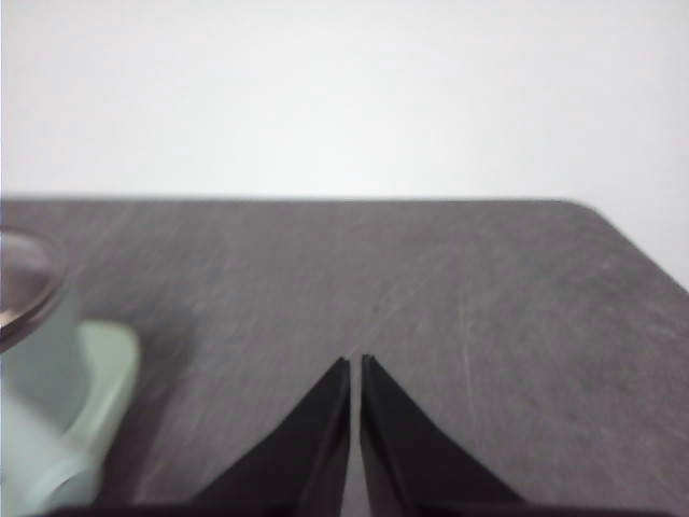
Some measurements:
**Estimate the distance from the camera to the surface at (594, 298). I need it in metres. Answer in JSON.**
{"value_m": 0.556}

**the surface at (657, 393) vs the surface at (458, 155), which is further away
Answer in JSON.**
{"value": "surface at (458, 155)"}

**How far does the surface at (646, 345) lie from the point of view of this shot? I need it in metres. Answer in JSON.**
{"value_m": 0.489}

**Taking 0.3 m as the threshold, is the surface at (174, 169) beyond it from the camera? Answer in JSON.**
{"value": true}

